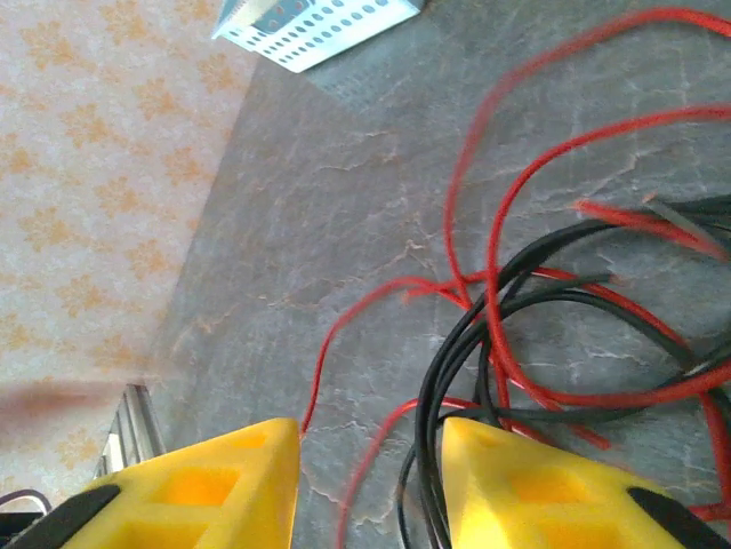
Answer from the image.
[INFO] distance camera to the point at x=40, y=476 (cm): 60
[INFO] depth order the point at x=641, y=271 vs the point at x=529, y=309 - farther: point at x=529, y=309
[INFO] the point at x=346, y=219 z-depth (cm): 28
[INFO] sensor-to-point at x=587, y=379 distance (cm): 13
